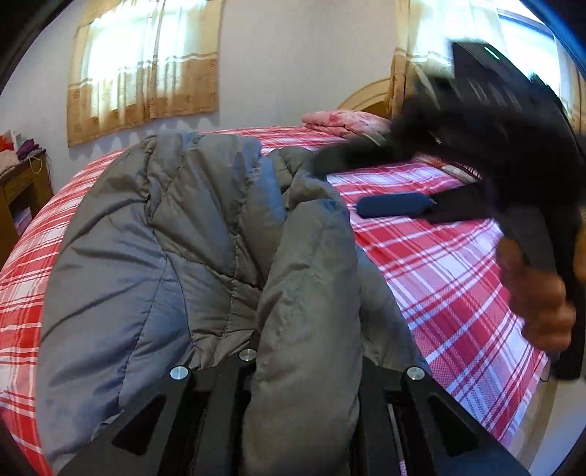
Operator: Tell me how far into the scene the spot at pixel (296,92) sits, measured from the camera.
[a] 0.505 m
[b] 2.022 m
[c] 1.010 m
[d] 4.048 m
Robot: [b] 2.022 m
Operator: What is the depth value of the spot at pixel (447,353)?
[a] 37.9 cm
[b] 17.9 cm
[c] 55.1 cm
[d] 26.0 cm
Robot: [b] 17.9 cm
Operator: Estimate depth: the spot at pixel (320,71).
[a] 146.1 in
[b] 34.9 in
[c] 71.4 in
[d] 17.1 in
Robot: [c] 71.4 in
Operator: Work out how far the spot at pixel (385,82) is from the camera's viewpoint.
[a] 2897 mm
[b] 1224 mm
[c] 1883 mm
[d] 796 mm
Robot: [b] 1224 mm
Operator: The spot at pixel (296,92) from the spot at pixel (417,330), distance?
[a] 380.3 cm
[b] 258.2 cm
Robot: [b] 258.2 cm
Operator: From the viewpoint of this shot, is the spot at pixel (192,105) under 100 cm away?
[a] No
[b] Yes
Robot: [a] No
